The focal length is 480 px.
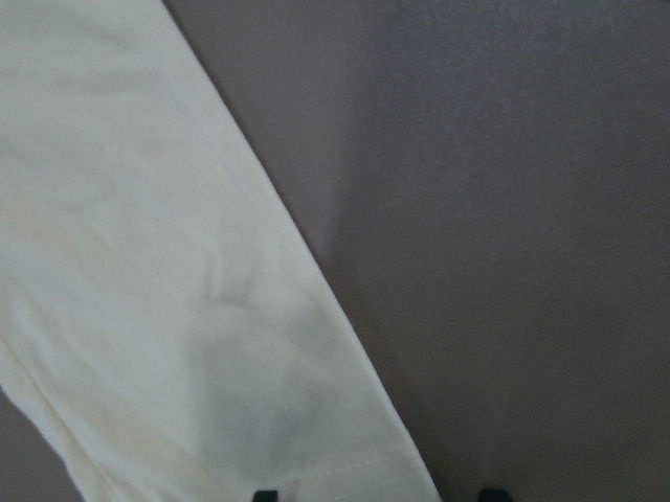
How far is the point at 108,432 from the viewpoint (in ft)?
0.518

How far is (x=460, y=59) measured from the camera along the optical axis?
0.138 m

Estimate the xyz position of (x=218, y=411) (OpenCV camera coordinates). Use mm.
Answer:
(-37, 51, 153)

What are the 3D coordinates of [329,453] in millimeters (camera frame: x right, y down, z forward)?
(-2, 63, 149)

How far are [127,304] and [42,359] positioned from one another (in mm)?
36

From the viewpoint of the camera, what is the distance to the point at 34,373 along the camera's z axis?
16.0cm

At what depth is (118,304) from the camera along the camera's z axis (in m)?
0.155

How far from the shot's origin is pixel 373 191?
5.65 inches

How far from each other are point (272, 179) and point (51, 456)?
120mm

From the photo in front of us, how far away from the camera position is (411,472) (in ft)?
0.480

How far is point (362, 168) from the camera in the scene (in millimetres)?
144

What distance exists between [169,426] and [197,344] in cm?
2.8

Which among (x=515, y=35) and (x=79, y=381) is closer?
(x=515, y=35)

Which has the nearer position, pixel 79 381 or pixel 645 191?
pixel 645 191

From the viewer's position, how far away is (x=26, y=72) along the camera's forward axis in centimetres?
15.5

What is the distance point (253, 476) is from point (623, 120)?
151 millimetres

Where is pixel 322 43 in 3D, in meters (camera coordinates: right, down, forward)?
(-0.004, -0.061, 0.143)

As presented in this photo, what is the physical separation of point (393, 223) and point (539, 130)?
0.159 feet

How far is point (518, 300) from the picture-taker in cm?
14.0

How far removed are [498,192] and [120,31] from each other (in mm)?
125

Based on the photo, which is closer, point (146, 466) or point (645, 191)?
point (645, 191)
